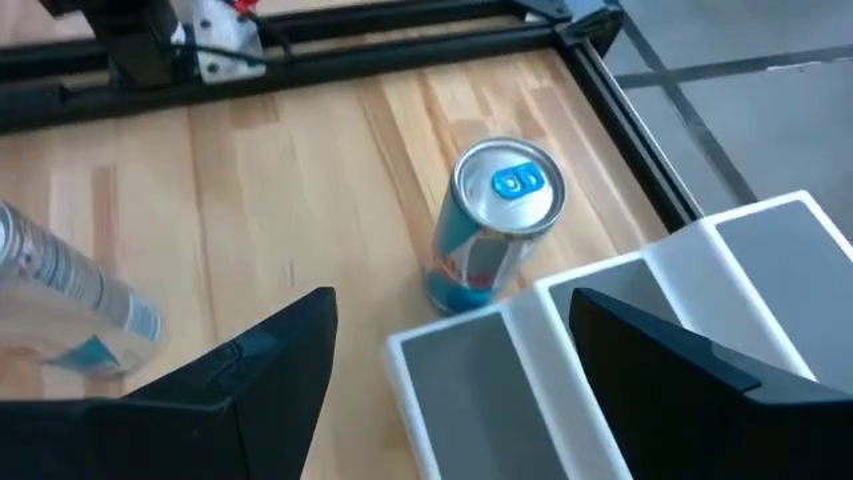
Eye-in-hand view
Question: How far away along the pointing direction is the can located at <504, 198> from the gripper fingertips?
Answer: ~9.0 centimetres

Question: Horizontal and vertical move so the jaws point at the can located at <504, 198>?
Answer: 2.4 centimetres right, then 0.5 centimetres up

